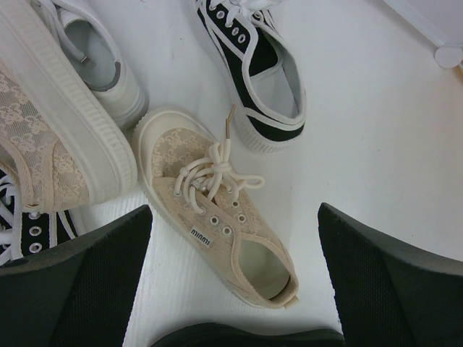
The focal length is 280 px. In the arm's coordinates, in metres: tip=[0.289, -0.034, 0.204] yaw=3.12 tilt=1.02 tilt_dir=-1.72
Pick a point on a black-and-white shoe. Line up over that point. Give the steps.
Black-and-white shoe: at (235, 30)
Where the gripper would land: (206, 210)
Gap right in the picture ≈ 0.024 m
Gap up in the picture ≈ 0.178 m
Picture right, in the arm's axes = (cos(yaw), sin(yaw)) = (cos(3.12), sin(3.12)) = (-1.000, 0.022)
Picture up, in the arm's axes = (-sin(yaw), cos(yaw)) = (-0.022, -1.000)
Move = gap right * picture right + gap up * picture up = 0.024 * (-1.000, 0.022) + 0.178 * (-0.022, -1.000) = (-0.028, -0.177) m
Goal = tip + move = (0.289, -0.034) + (-0.028, -0.177) = (0.261, -0.211) m
Distance to move = sqrt((-0.028)^2 + (-0.177)^2) = 0.179 m
Already lined up (within 0.02 m)? 0.179 >= 0.02, so no
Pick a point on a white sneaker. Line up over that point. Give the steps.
White sneaker: at (73, 23)
Where the gripper would land: (206, 210)
Gap right in the picture ≈ -0.135 m
Gap up in the picture ≈ 0.184 m
Picture right, in the arm's axes = (cos(yaw), sin(yaw)) = (cos(3.12), sin(3.12)) = (-1.000, 0.022)
Picture up, in the arm's axes = (-sin(yaw), cos(yaw)) = (-0.022, -1.000)
Move = gap right * picture right + gap up * picture up = -0.135 * (-1.000, 0.022) + 0.184 * (-0.022, -1.000) = (0.131, -0.187) m
Goal = tip + move = (0.289, -0.034) + (0.131, -0.187) = (0.420, -0.221) m
Distance to move = sqrt(0.131^2 + (-0.187)^2) = 0.228 m
Already lined up (within 0.02 m)? 0.228 >= 0.02, so no
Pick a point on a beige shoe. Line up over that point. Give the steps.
Beige shoe: at (192, 184)
Where the gripper would land: (206, 210)
Gap right in the picture ≈ -0.015 m
Gap up in the picture ≈ 0.025 m
Picture right, in the arm's axes = (cos(yaw), sin(yaw)) = (cos(3.12), sin(3.12)) = (-1.000, 0.022)
Picture up, in the arm's axes = (-sin(yaw), cos(yaw)) = (-0.022, -1.000)
Move = gap right * picture right + gap up * picture up = -0.015 * (-1.000, 0.022) + 0.025 * (-0.022, -1.000) = (0.014, -0.025) m
Goal = tip + move = (0.289, -0.034) + (0.014, -0.025) = (0.303, -0.059) m
Distance to move = sqrt(0.014^2 + (-0.025)^2) = 0.029 m
Already lined up (within 0.02 m)? 0.029 >= 0.02, so no
